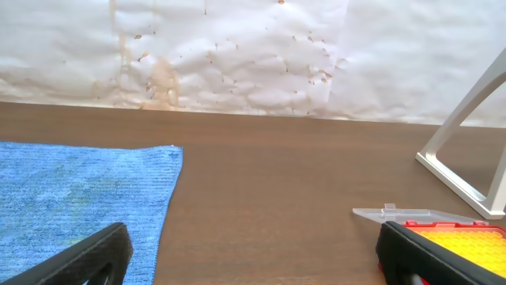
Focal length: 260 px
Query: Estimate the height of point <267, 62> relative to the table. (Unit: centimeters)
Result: 12.5cm.
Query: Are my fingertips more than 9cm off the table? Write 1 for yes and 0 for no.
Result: 1.
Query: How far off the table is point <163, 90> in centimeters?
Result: 4.7cm.
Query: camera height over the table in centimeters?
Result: 24.9cm.
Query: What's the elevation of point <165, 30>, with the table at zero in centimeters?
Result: 17.3cm.
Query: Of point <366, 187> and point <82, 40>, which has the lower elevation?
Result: Point <366, 187>.
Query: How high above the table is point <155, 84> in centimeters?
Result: 6.0cm.
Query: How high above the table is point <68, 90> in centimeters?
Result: 3.6cm.
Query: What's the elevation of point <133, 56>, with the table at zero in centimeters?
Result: 11.8cm.
